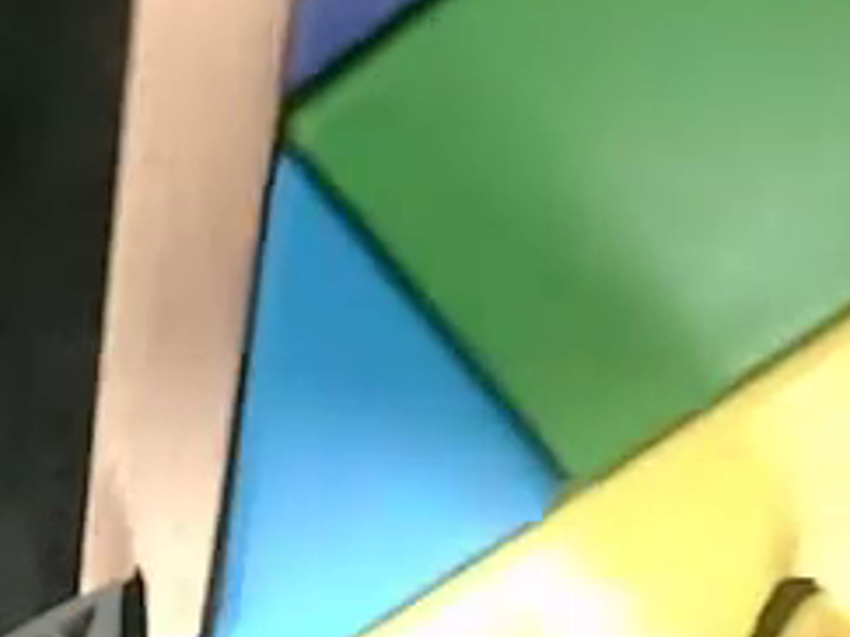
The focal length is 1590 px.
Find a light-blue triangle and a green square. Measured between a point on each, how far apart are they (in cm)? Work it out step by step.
Light-blue triangle: pixel (351, 428), depth ≈ 11.6 cm
Green square: pixel (648, 166), depth ≈ 10.6 cm
Offset across the image ≈ 2.6 cm
Depth offset = 11.6 − 10.6 = 1.0 cm
Total distance = √(offset across the image² + depth offset²) = √(2.6² + 1.0²) = 2.8 cm
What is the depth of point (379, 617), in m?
0.124
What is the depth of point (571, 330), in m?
0.112
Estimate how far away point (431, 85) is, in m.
0.103
